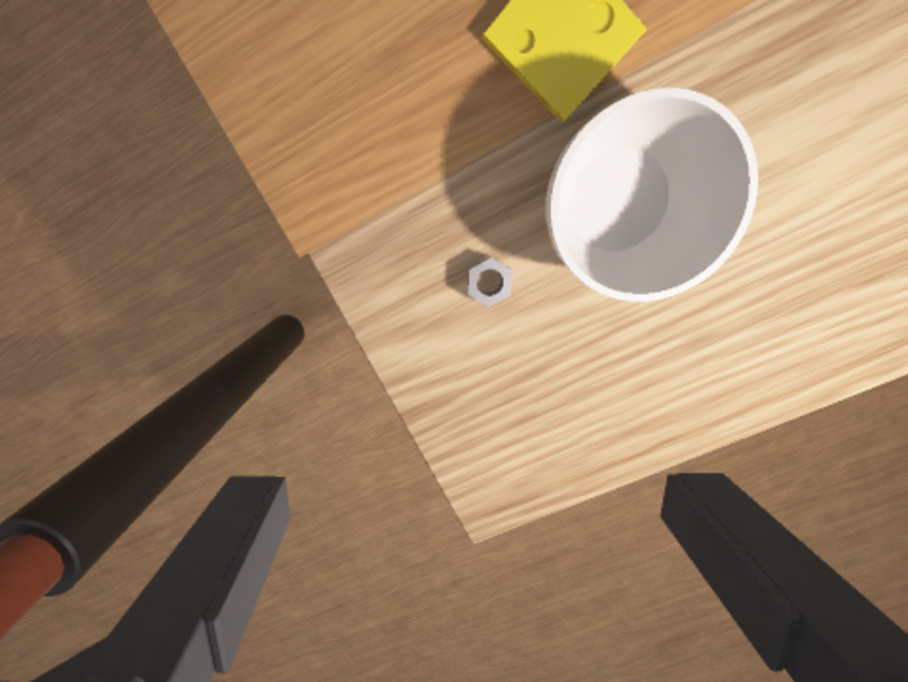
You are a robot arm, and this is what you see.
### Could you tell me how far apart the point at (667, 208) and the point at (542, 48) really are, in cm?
About 14.2 cm

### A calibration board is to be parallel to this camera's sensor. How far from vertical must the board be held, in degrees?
About 74°

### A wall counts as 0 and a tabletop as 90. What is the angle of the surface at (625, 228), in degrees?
About 90°

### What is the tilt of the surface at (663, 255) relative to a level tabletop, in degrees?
About 62°

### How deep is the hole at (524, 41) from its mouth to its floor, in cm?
About 0.4 cm

